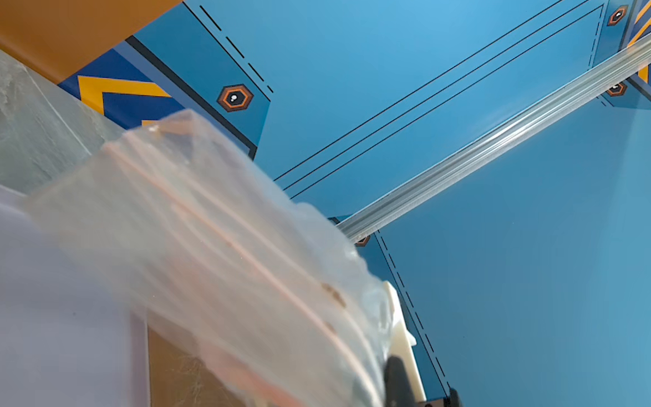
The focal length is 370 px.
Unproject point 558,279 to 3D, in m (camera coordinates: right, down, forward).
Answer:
(0.458, 0.141, 0.684)

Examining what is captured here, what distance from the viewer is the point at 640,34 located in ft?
2.364

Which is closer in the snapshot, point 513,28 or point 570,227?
point 513,28

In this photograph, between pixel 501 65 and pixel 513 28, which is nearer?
pixel 513 28

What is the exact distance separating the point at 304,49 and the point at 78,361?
0.383 meters

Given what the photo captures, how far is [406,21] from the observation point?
0.510 m

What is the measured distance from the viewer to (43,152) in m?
0.361

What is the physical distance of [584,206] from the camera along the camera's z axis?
70.6cm

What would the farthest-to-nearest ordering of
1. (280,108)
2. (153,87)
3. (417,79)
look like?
(417,79) → (280,108) → (153,87)

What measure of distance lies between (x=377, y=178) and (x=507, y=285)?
0.338 meters

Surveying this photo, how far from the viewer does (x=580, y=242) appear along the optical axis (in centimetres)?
68.7

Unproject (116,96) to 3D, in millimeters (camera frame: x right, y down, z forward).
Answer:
(-240, -120, 474)

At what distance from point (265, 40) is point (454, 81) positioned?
35.3 centimetres

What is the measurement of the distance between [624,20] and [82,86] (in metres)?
0.947

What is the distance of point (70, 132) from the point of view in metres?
0.398

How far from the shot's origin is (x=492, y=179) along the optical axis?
0.809 m

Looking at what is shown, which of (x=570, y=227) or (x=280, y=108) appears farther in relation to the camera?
(x=570, y=227)

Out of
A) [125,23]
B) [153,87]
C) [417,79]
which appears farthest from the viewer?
[417,79]

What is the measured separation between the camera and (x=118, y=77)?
455 millimetres

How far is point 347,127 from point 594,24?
54.2 cm

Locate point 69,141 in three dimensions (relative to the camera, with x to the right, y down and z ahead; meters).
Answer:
(-0.237, -0.058, 0.391)

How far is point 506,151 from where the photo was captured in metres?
0.816

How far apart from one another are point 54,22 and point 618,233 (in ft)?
2.979
